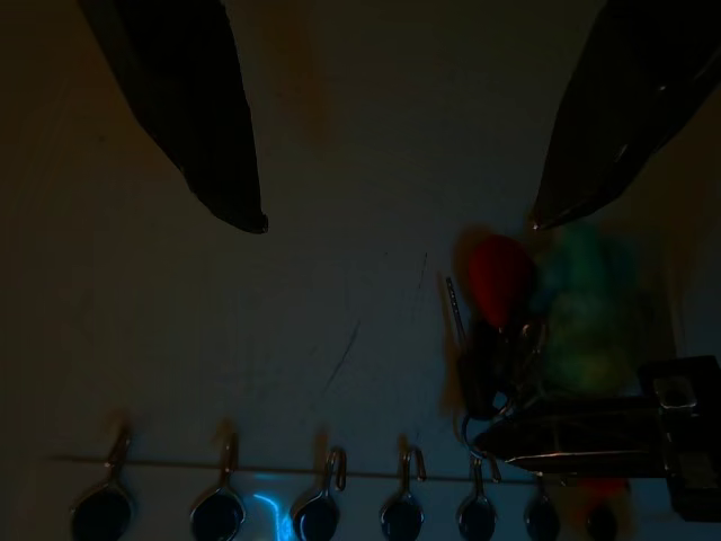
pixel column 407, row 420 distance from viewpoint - 21.3 cm
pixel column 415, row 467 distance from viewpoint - 21.0 cm
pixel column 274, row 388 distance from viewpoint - 19.5 cm
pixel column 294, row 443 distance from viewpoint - 19.5 cm
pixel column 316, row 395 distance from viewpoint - 20.1 cm
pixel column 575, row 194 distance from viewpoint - 9.2 cm
